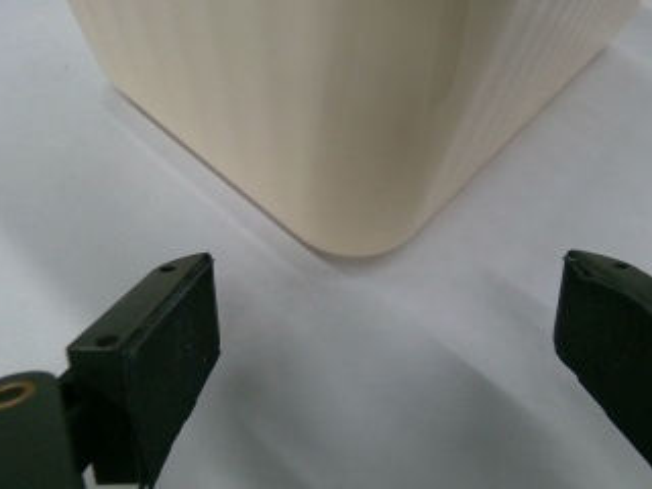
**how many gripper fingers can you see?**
there are two gripper fingers in view.

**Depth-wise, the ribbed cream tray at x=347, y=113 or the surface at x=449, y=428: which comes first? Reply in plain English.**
Pretty sure it's the ribbed cream tray at x=347, y=113.

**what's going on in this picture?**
a robot gripper with two open black fingers is near the rounded corner of a ribbed cream container sitting on a white surface.

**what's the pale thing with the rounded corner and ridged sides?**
it looks like a cream plastic tray or bin, though only part of it is in view.

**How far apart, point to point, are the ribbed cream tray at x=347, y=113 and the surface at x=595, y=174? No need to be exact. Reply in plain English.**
Straight line: 0.13 meters.

